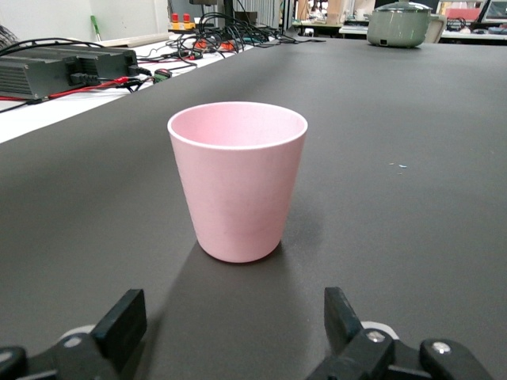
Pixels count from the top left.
Test: the cup near x=238, y=181 width greater than 9.2 centimetres?
=> no
I'd like the distance from the camera to the cup near x=238, y=181.
=> 15 centimetres, roughly.
If you measured the cup near x=238, y=181 with a tape, what would you get along its longest side?
=> My estimate is 10 centimetres.
